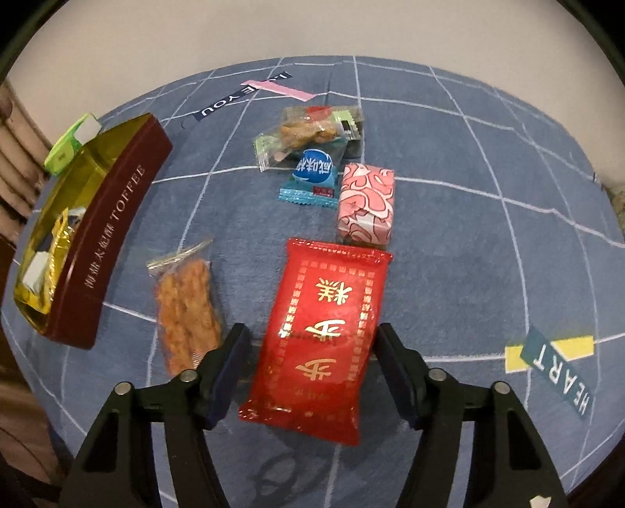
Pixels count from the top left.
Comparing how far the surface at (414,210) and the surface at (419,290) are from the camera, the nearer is the surface at (419,290).
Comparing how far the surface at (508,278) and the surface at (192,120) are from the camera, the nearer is the surface at (508,278).
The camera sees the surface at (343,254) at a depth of 13.2 cm.
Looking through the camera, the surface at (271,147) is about 15.6 cm away.
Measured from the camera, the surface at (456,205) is 15.1 cm away.
